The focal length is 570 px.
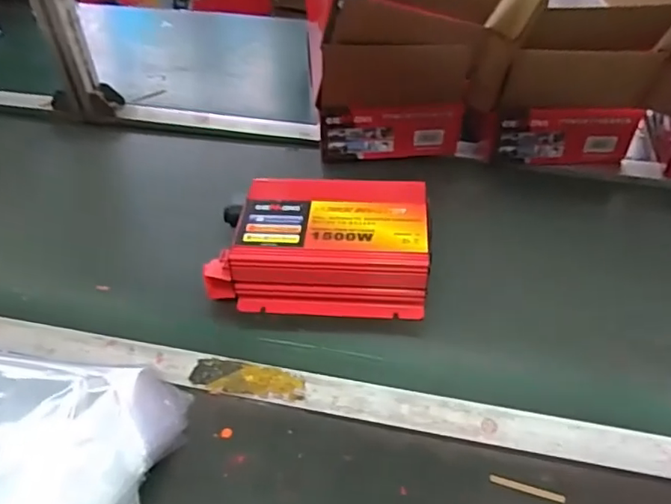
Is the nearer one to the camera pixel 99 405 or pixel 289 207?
pixel 99 405

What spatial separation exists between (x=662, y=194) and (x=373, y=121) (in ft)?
1.334

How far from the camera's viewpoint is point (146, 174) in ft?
3.170

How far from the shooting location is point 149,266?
0.997m

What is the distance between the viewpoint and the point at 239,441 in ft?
1.621

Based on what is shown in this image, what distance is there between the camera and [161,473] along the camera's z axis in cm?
45.4

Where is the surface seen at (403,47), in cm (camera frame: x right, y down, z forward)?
(8.4, -24.9, 71.4)

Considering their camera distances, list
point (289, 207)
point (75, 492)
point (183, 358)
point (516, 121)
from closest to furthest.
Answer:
point (75, 492) < point (183, 358) < point (289, 207) < point (516, 121)

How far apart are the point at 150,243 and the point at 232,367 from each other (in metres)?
0.509

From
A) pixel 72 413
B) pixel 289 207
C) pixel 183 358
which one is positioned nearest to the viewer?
pixel 72 413

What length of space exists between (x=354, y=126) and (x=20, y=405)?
521mm

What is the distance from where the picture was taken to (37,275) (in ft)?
2.853

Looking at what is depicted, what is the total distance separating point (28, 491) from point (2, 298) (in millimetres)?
478

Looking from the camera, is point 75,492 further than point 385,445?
No

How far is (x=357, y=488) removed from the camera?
0.460 m

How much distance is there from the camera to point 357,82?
74.5cm

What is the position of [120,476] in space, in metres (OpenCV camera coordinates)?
(-0.167, 0.175, 0.432)

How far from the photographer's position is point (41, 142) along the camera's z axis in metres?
0.849

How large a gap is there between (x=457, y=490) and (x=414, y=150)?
0.487 meters

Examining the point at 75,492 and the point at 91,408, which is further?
the point at 91,408

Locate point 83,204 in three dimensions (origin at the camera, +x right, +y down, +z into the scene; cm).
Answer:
(-40.1, -7.5, 91.1)

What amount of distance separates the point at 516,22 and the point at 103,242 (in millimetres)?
696

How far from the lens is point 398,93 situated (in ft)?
2.486
